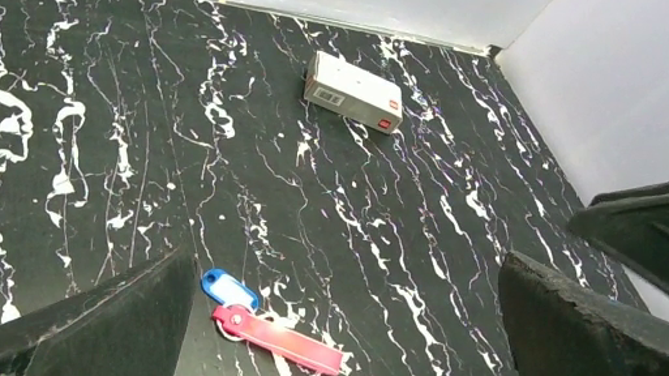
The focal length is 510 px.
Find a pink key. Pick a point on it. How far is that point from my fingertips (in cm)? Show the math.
Where the fingertips would meet: at (344, 259), depth ≈ 14.9 cm
Pink key: at (236, 320), depth ≈ 37.9 cm
Forward = object depth - fingertip depth = 37.9 - 14.9 = 23.0 cm
Right of the fingertips ≈ -8.2 cm
Down from the fingertips ≈ 7.5 cm
Straight-line distance = sqrt(forward^2 + right^2 + down^2) = sqrt(23.0^2 + (-8.2)^2 + 7.5^2) = 25.5 cm
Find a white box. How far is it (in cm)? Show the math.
Location: (341, 86)
Edge pixels: (308, 73), (401, 112)
Size in pixels = sqrt((401 - 308)^2 + (112 - 73)^2) = 101 px
True size ≈ 11.5 cm
Depth = focal length * true size / size in pixels = 510 * 11.5 / 101 = 58.1 cm
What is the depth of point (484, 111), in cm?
76.5
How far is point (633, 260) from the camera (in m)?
0.239
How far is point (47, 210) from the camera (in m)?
0.361
